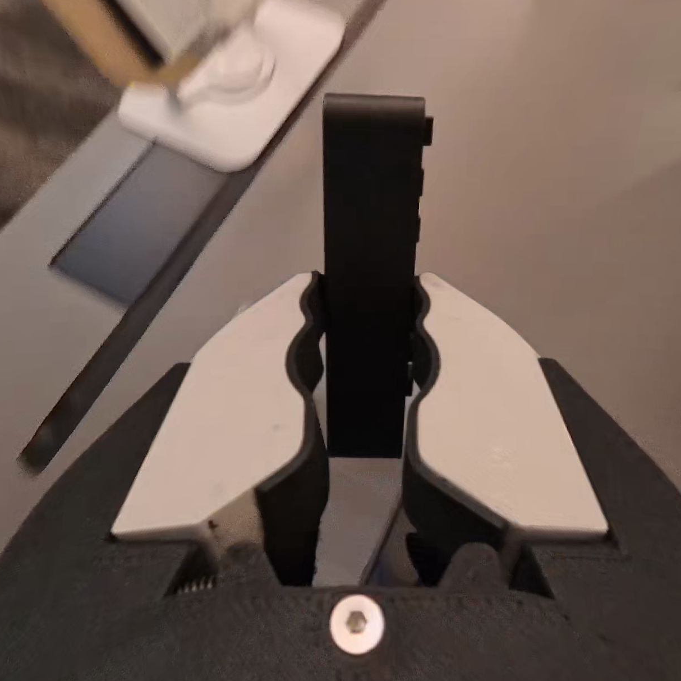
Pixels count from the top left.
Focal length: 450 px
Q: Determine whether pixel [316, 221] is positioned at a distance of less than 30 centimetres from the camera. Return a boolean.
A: false
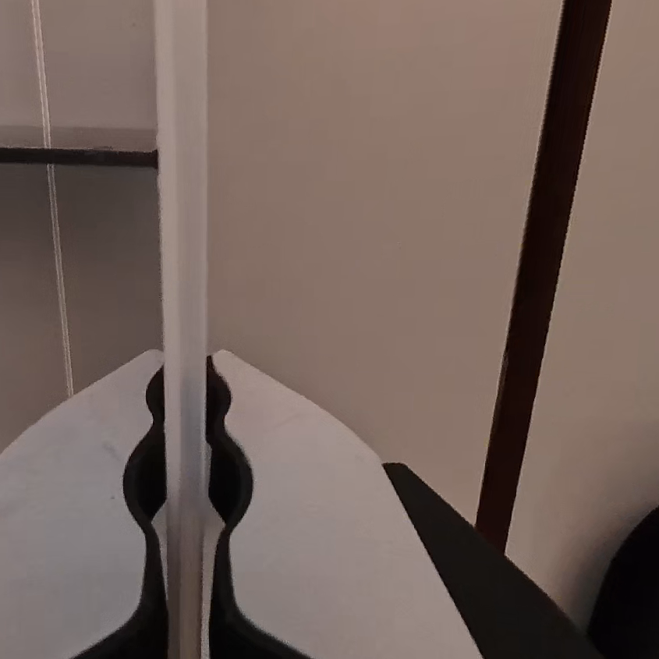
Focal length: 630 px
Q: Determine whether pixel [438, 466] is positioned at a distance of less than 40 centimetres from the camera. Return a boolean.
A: true
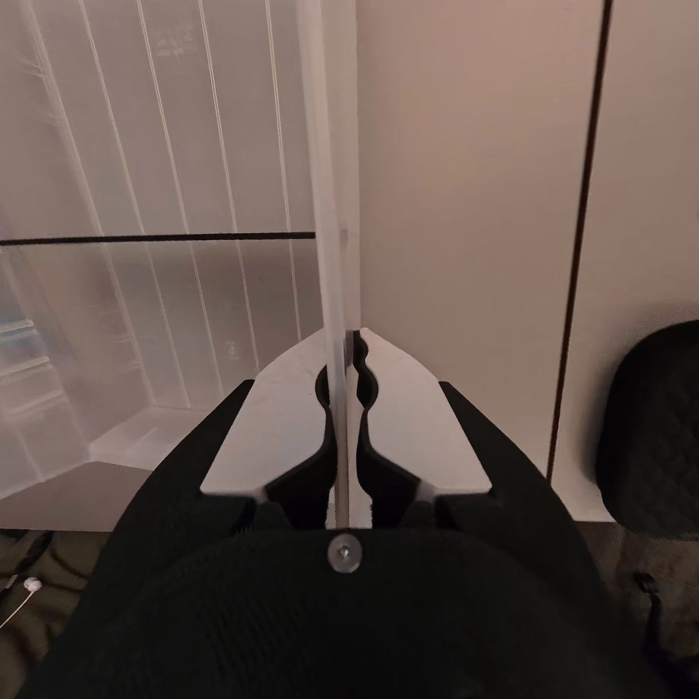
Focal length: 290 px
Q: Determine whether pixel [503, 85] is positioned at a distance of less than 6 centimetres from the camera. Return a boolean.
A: false
